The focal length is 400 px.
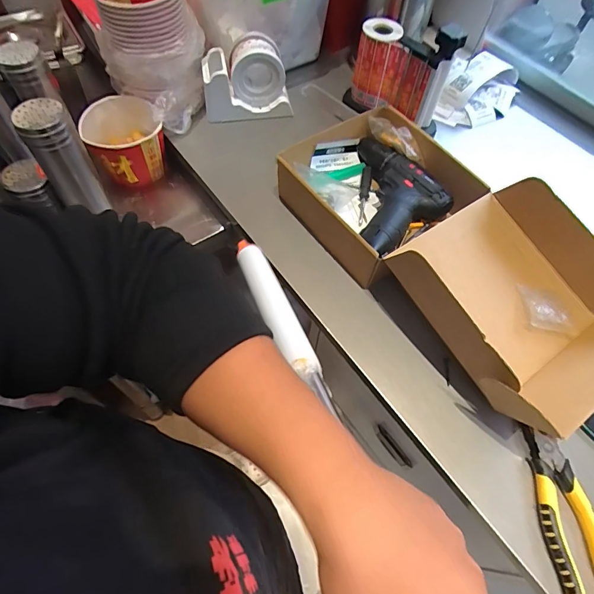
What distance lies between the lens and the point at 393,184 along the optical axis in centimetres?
58.2

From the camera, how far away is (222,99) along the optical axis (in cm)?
67.6

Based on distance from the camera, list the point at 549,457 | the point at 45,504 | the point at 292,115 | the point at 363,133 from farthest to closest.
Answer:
1. the point at 292,115
2. the point at 363,133
3. the point at 549,457
4. the point at 45,504

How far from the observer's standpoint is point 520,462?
17.53 inches

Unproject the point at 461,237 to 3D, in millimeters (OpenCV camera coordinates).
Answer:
(210, -76, 508)

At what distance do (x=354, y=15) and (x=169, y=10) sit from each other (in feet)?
1.183

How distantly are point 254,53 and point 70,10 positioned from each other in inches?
20.44

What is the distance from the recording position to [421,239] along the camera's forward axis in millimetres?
503

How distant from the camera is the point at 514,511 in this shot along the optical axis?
0.426m

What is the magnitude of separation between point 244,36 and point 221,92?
94 mm

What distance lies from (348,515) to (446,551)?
48mm

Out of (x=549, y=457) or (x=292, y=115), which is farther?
(x=292, y=115)

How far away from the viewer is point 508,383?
39.1cm

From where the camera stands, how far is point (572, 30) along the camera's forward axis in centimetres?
206.0

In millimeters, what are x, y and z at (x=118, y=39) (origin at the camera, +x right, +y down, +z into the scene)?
(-286, -411, 636)

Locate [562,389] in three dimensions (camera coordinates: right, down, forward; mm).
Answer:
(285, 100, 428)

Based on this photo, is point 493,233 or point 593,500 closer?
point 593,500

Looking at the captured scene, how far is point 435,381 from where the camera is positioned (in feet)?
1.609

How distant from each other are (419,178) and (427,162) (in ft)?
0.141

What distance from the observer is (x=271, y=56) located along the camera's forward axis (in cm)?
64.3

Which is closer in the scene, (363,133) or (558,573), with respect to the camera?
(558,573)

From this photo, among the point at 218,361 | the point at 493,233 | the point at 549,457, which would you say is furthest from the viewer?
the point at 493,233

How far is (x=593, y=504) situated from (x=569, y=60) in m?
2.563
